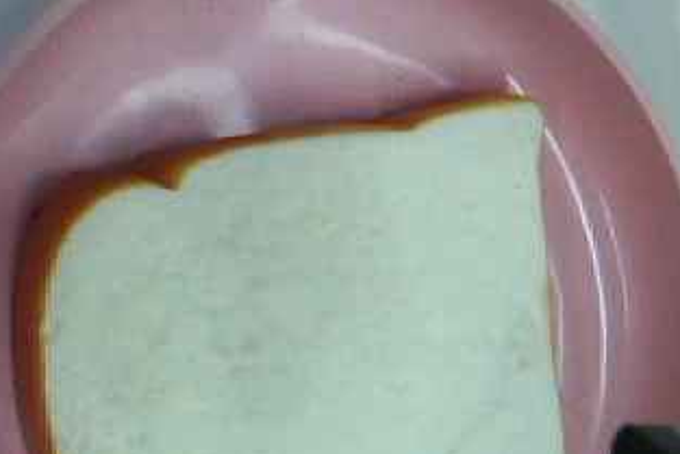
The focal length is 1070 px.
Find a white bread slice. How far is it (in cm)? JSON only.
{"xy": [285, 339], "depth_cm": 23.2}
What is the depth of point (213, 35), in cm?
24.5
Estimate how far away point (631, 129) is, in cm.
26.6
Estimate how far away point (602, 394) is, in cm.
28.9
